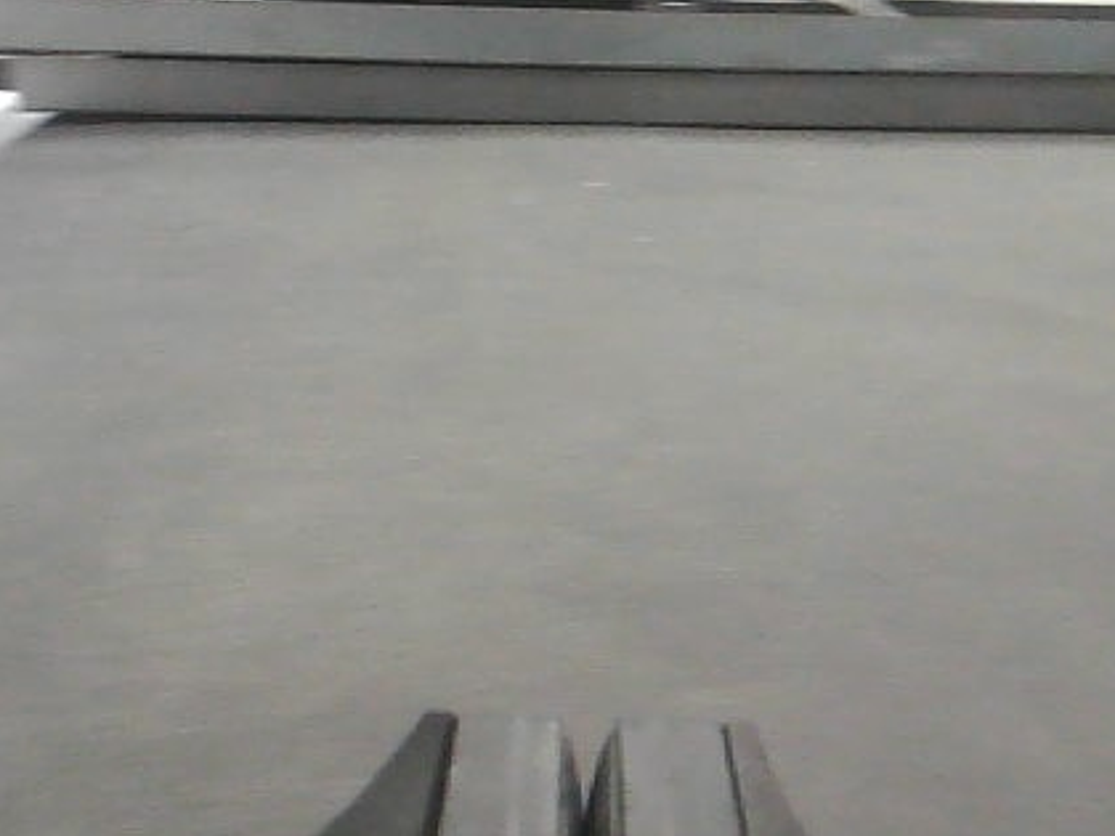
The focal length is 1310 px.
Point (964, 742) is 0.0 centimetres above the work surface.
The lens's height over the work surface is 20.6 centimetres.
